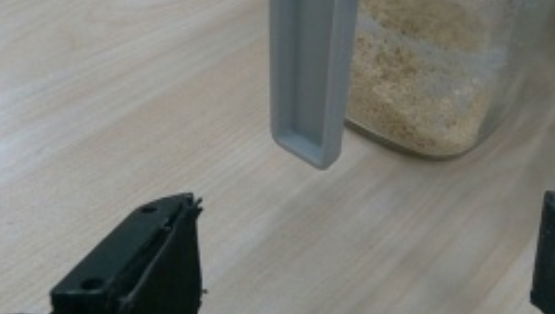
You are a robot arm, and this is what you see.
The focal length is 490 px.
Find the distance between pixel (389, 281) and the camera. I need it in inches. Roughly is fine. approx. 6 inches
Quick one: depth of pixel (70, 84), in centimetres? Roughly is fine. approx. 21 centimetres
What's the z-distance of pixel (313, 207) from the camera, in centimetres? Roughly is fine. approx. 16 centimetres
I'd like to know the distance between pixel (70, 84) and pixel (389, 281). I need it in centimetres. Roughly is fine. approx. 15 centimetres
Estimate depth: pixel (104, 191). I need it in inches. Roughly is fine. approx. 7 inches
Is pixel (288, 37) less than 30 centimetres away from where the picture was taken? yes
